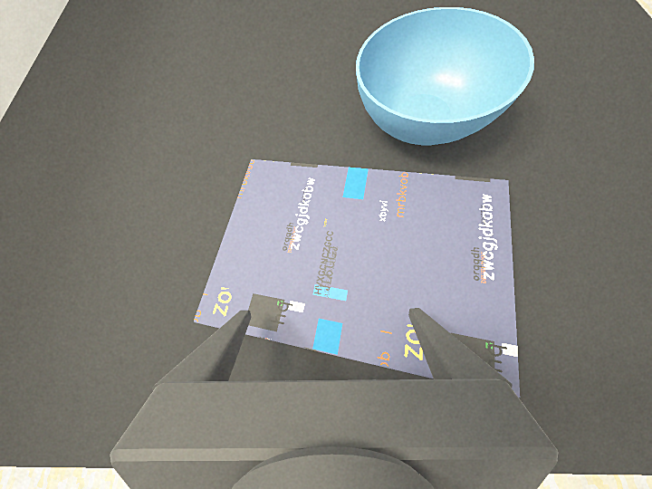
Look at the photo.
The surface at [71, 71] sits 0.368 meters from the camera.
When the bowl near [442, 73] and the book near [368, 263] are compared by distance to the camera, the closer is the book.
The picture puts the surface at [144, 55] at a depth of 0.357 meters.
